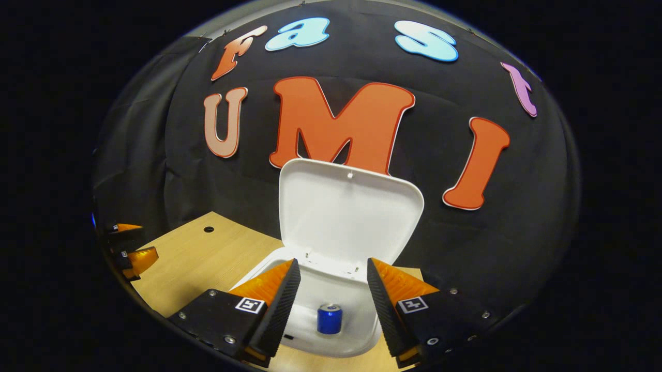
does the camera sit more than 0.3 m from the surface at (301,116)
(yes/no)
Yes.
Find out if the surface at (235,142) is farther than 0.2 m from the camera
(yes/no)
Yes.
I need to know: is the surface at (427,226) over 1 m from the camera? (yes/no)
No.
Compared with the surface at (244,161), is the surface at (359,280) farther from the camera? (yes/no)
No.
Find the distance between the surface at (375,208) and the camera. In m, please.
Approx. 0.186 m.
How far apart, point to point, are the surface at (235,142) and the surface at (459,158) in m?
Approx. 0.665 m.
